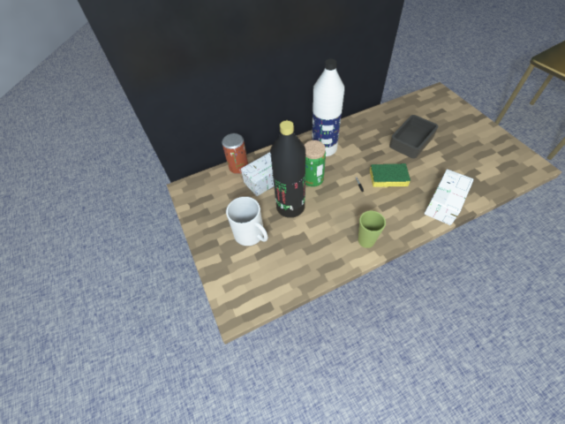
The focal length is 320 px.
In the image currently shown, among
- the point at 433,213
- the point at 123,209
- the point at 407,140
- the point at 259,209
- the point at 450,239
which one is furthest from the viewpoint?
the point at 123,209

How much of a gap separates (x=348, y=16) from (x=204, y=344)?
59.19 inches

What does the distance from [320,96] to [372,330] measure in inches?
41.80

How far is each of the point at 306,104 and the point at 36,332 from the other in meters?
1.66

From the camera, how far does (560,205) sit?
179.4 cm

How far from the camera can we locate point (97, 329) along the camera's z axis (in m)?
1.53

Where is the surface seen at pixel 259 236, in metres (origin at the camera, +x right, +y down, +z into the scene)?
(-0.062, 0.067, 0.896)

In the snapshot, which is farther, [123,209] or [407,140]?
[123,209]

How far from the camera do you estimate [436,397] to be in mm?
1304

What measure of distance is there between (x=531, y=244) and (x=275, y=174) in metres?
1.57

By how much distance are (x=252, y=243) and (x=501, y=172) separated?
812 mm

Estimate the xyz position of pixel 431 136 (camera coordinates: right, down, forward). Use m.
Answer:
(0.496, -0.252, 1.080)

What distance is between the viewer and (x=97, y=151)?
2.23 m

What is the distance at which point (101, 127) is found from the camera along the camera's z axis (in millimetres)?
2372

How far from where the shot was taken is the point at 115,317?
5.106 ft

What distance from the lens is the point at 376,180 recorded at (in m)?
0.99

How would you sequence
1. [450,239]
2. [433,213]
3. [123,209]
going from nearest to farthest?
[433,213], [450,239], [123,209]

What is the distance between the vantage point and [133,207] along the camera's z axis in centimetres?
193.5

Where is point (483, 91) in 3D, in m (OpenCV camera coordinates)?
(1.482, -0.889, 2.393)

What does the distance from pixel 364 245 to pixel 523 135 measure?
6.300 feet

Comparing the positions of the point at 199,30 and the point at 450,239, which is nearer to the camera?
the point at 199,30

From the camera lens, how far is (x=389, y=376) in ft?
4.44
